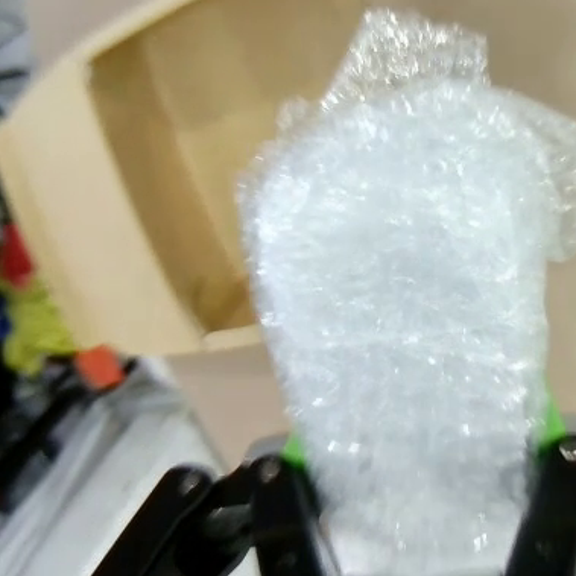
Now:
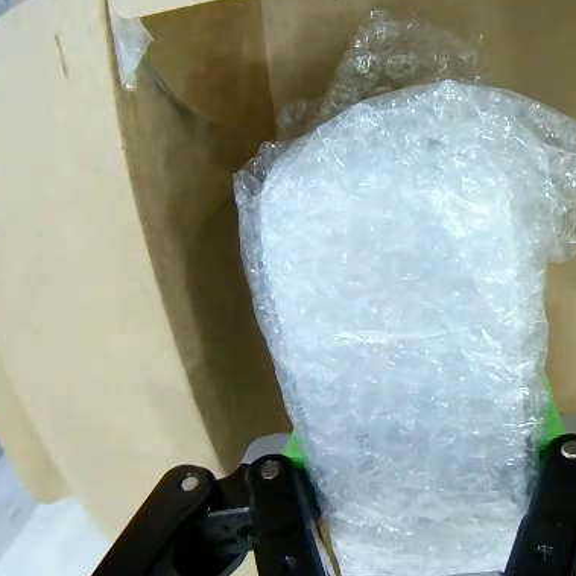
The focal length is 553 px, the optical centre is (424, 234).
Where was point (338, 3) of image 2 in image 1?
[169, 38]
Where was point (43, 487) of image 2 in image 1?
[83, 331]
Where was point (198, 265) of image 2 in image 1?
[121, 137]
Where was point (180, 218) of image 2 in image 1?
[112, 120]
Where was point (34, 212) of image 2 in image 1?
[65, 134]
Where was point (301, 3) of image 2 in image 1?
[157, 42]
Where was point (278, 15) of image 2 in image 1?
[150, 49]
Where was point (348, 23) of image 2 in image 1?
[175, 44]
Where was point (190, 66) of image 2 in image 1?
[110, 72]
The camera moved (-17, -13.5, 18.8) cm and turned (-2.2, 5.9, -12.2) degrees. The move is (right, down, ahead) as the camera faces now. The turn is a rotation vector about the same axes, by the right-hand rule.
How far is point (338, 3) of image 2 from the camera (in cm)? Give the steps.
In image 1: (169, 38)
Lens distortion: too large to triangulate
Estimated depth ≈ 16.4 cm
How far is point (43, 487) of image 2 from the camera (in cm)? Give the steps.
In image 1: (83, 331)
Lens distortion: too large to triangulate
Estimated depth ≈ 22.4 cm
